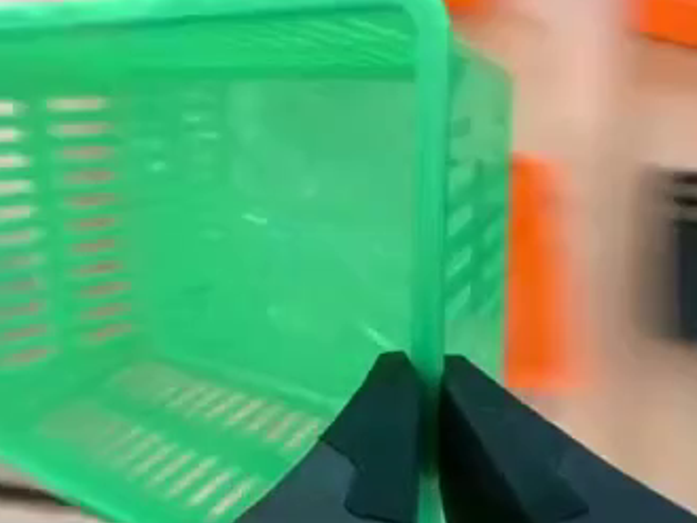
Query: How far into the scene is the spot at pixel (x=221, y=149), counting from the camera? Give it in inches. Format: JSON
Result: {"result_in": 7.8}
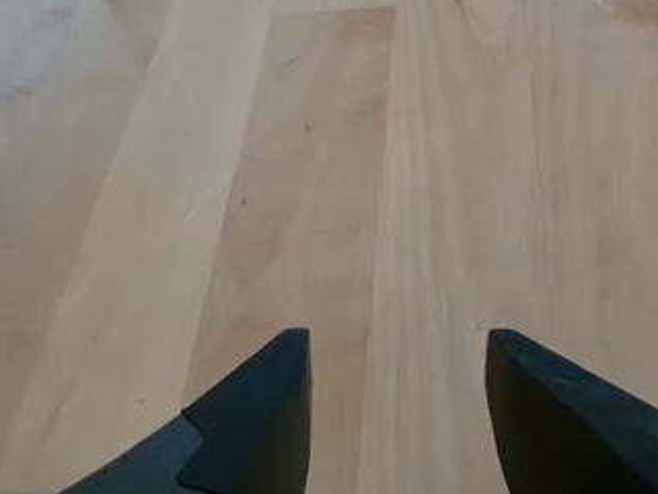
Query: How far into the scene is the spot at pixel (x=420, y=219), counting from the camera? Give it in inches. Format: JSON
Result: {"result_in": 7.6}
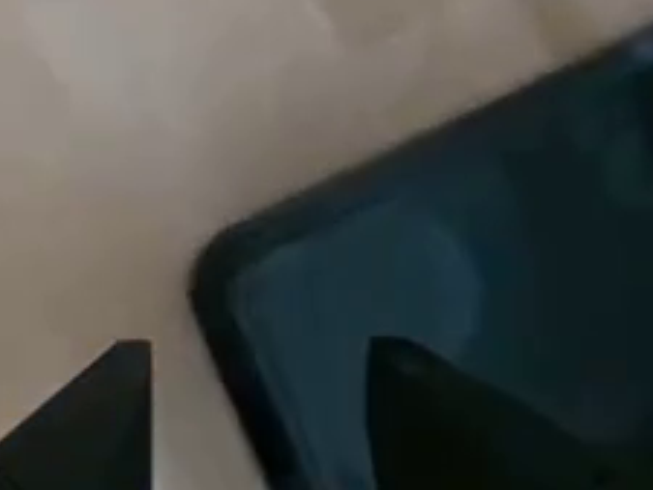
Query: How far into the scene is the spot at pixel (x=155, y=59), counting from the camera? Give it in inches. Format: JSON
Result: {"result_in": 6.1}
